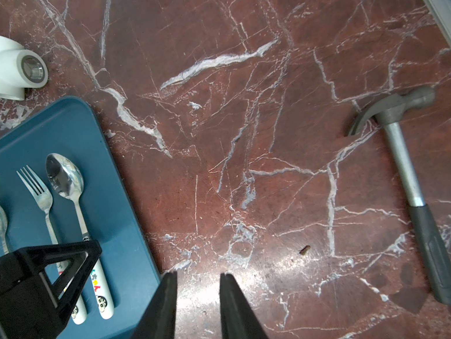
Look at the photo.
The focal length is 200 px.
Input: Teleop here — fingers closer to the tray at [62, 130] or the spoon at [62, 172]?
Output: spoon
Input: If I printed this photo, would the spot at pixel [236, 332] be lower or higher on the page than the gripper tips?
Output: lower
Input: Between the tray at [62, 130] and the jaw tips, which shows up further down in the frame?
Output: the jaw tips
